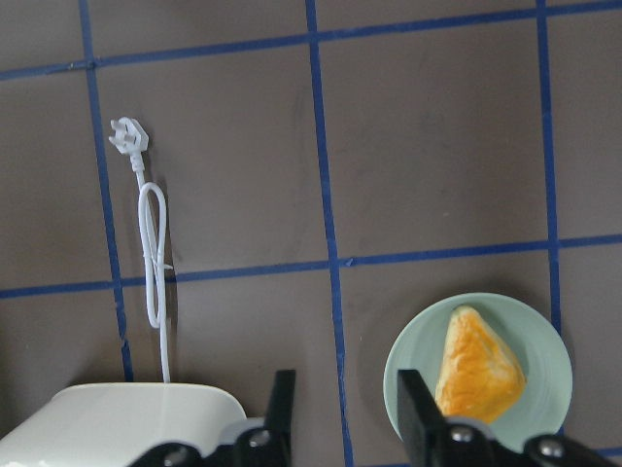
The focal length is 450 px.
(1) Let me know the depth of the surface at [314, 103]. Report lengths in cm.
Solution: 47.7 cm.
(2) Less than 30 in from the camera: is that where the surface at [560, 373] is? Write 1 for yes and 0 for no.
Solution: 1
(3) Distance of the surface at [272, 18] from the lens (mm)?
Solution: 470 mm.
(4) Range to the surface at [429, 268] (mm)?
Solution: 489 mm.
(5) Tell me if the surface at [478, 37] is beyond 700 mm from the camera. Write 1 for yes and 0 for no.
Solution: 0
